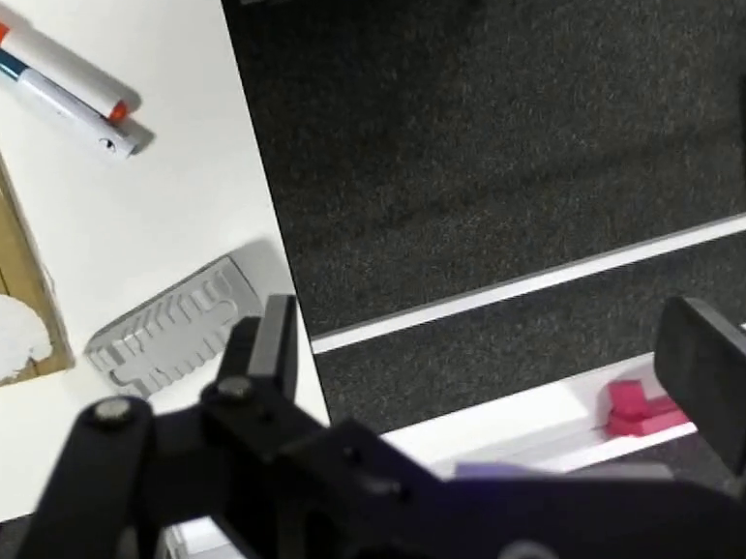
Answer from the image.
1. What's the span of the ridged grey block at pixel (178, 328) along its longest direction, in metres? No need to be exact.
It's 0.13 m long.
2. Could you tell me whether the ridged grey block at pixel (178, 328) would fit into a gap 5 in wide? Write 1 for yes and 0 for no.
1
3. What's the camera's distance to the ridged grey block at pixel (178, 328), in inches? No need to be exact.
Close to 20 in.
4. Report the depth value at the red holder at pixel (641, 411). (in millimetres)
It's 695 mm away.
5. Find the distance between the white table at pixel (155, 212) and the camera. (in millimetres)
About 536 mm.
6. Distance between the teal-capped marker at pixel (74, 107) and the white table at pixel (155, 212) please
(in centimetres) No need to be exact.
They're about 10 cm apart.
